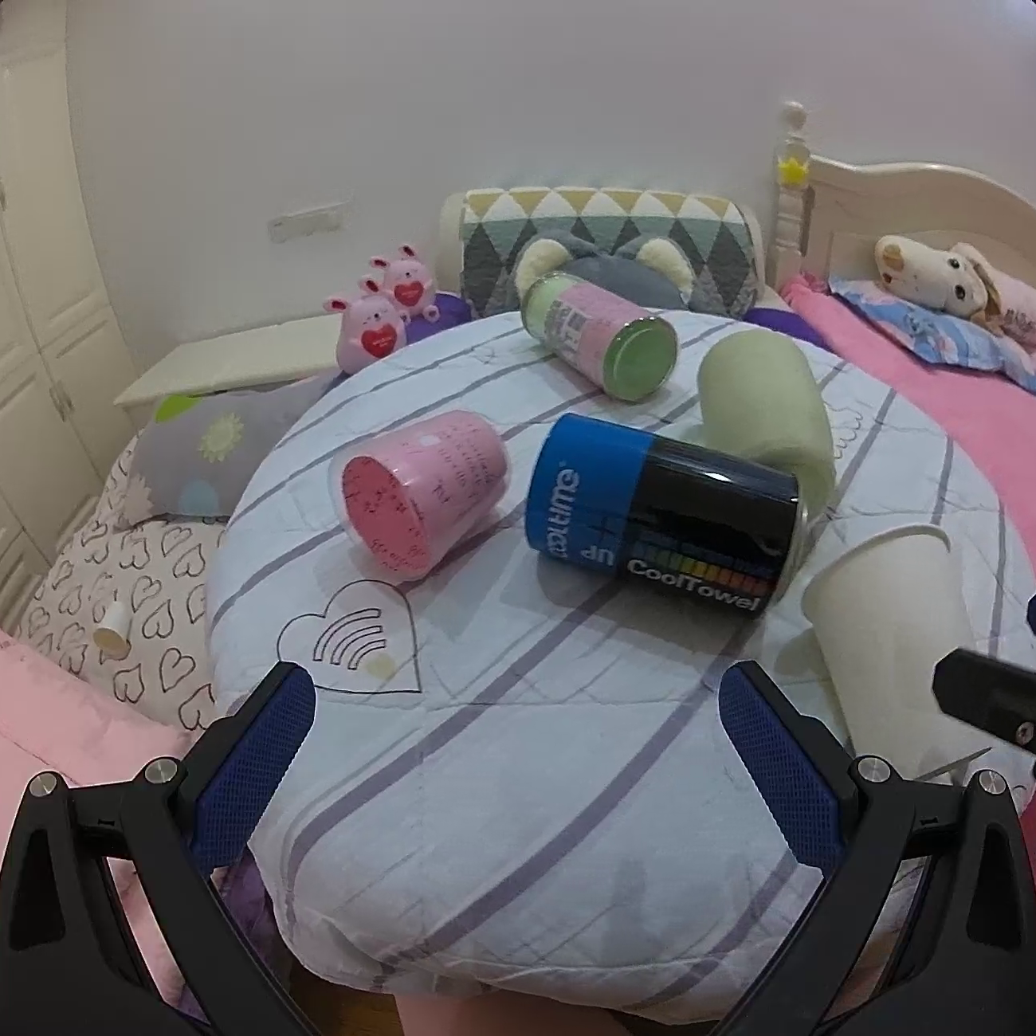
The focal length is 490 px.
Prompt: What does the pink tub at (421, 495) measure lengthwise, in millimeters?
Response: 81

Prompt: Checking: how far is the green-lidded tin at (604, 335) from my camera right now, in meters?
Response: 0.299

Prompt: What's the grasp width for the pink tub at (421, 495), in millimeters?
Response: 57

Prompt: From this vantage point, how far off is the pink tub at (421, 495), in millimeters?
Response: 187

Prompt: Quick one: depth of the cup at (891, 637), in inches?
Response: 5.0

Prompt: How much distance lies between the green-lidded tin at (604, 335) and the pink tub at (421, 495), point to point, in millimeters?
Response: 184

